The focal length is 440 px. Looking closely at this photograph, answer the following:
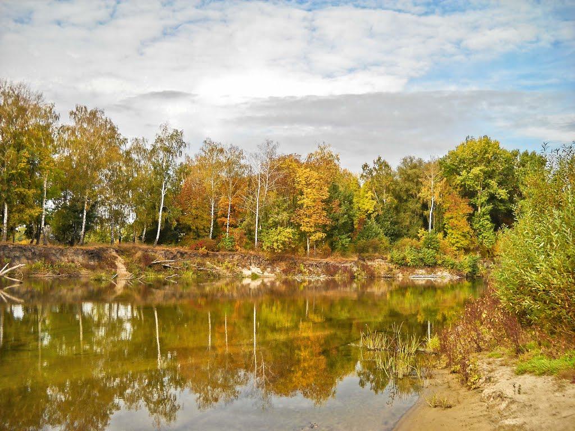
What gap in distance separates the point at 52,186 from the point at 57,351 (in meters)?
35.9

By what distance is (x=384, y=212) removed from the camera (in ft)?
204

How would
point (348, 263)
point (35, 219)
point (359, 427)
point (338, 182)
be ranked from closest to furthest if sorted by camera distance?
point (359, 427)
point (35, 219)
point (348, 263)
point (338, 182)

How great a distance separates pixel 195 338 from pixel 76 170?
35.4 metres

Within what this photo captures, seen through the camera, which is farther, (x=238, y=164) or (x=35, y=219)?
(x=238, y=164)

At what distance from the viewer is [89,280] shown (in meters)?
39.6

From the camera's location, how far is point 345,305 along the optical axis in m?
27.8

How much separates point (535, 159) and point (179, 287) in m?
29.6

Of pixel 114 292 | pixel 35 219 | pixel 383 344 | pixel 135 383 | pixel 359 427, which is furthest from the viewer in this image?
pixel 35 219

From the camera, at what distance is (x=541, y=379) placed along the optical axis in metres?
8.93

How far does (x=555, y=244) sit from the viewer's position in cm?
1005

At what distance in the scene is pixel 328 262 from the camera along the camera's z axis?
169ft

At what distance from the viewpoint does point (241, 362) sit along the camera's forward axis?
13891mm

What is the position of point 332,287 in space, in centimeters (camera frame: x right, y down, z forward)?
(412, 661, 4038)

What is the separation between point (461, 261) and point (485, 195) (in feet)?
36.0

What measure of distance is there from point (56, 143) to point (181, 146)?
1354 centimetres

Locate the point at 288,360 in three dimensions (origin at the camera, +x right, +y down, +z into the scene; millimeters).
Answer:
(45, 4701, 14172)

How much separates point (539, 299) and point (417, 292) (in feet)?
85.2

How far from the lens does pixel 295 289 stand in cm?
3719

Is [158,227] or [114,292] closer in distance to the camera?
[114,292]

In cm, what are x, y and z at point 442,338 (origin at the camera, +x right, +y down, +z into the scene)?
(518, 409, 1459)

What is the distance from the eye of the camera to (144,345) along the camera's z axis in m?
16.1
